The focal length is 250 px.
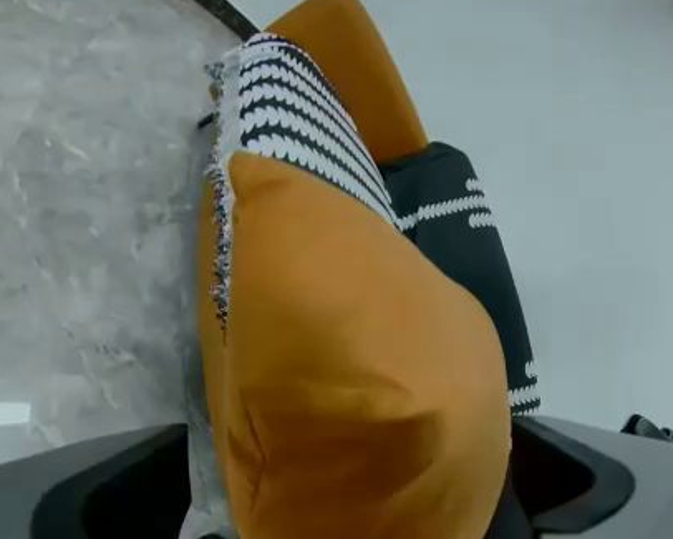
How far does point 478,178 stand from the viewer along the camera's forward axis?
755mm

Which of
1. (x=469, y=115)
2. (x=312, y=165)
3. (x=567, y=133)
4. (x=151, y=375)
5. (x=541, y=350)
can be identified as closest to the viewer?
(x=312, y=165)

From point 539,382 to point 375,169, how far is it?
78.4cm

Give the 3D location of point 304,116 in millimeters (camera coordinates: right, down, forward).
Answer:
(-55, -245, 380)

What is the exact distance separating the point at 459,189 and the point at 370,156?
0.296 metres

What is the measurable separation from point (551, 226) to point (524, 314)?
0.296m

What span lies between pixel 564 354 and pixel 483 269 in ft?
1.174

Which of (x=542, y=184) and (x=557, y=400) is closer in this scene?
(x=557, y=400)

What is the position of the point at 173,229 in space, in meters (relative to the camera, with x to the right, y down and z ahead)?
(-0.456, -0.119, 0.654)

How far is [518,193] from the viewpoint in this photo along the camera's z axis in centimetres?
69.6

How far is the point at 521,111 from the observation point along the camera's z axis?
2.401ft

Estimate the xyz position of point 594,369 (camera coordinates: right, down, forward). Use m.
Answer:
(0.741, 0.267, 0.468)

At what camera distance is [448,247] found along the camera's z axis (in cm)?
68.3

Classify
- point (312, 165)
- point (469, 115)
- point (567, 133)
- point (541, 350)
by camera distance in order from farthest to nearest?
point (469, 115) > point (567, 133) > point (541, 350) > point (312, 165)

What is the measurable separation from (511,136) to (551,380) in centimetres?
83.6

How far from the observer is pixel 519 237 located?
2.190 feet

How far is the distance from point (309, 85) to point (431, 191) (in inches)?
18.65

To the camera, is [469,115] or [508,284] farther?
[469,115]

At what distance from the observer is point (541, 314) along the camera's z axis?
0.588 meters

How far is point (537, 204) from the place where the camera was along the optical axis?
25.81 inches

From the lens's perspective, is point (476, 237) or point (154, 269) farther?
point (476, 237)

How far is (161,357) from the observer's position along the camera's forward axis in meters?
0.525

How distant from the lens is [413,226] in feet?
2.421
